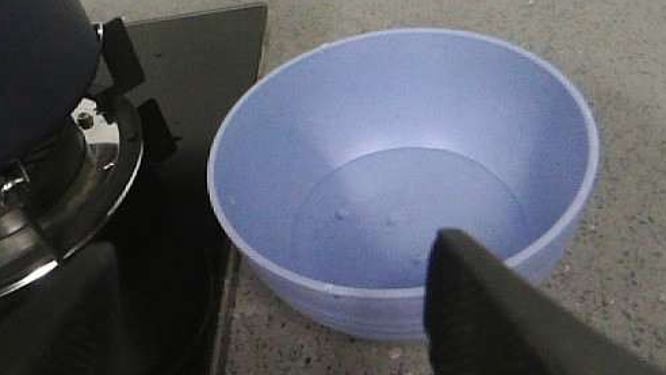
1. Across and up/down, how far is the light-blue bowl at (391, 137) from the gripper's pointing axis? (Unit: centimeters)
6.1cm right and 6.1cm down
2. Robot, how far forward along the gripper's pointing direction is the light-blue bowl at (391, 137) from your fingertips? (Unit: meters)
0.205m
